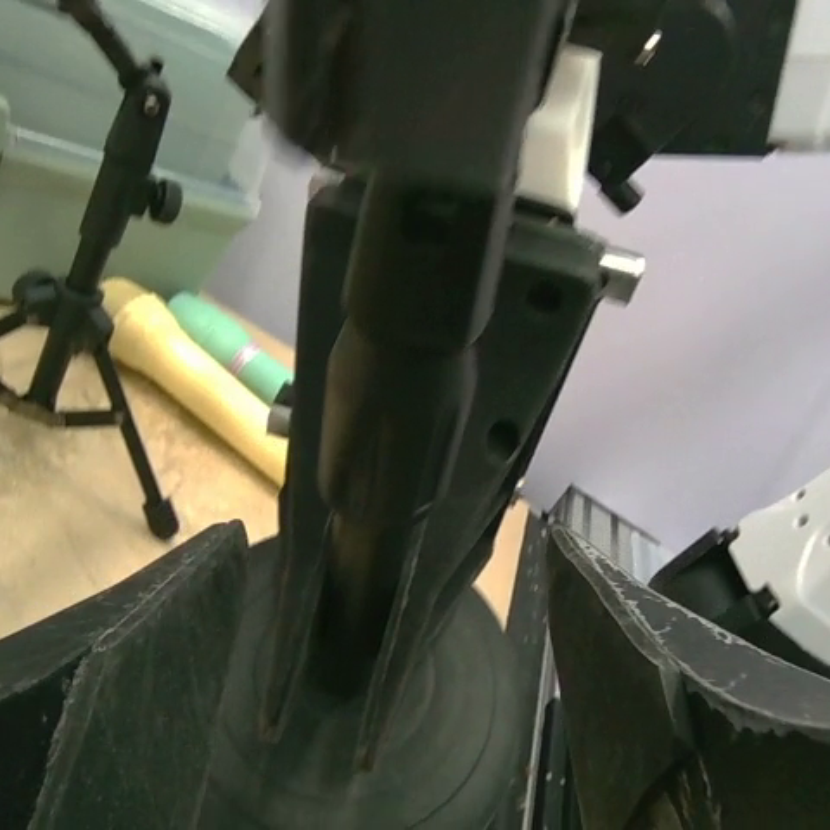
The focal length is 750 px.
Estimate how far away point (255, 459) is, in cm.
47.1
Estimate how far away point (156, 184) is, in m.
0.342
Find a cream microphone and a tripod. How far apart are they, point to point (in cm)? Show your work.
Cream microphone: pixel (154, 346), depth ≈ 47.2 cm
Tripod: pixel (57, 303), depth ≈ 35.5 cm
Offset across the image ≈ 1.0 cm
Depth offset = 47.2 - 35.5 = 11.7 cm
Straight-line distance = √(offset across the image² + depth offset²) = √(1.0² + 11.7²) = 11.7 cm
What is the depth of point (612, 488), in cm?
68.7
